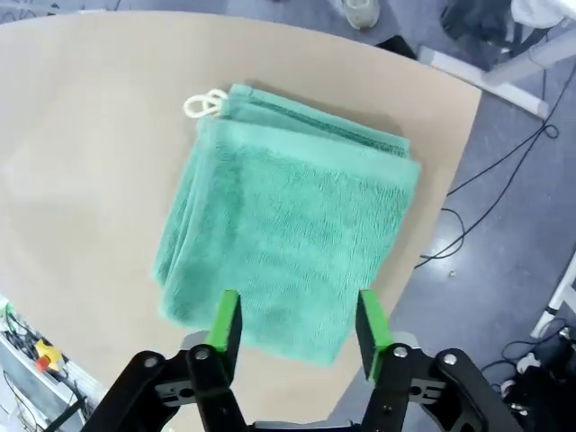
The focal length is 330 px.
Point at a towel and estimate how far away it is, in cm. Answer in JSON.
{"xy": [290, 225], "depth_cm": 25.0}
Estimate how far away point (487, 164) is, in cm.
98.7
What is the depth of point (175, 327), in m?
0.375
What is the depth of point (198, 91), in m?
0.285
